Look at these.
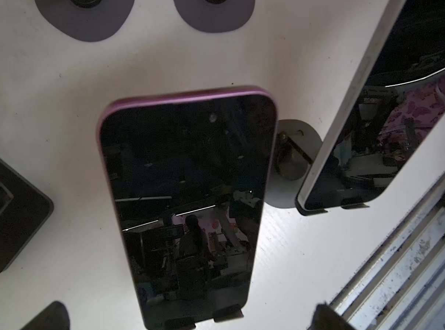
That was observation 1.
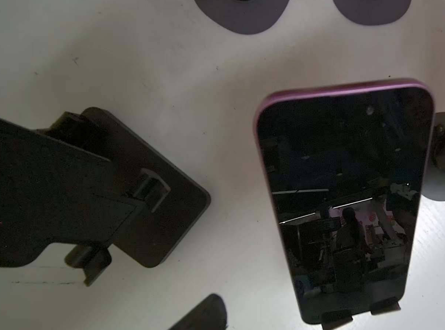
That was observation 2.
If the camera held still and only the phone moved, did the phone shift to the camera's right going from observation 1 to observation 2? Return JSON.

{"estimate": "yes"}

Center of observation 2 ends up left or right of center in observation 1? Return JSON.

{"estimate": "left"}

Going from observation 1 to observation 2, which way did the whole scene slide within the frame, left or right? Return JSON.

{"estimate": "right"}

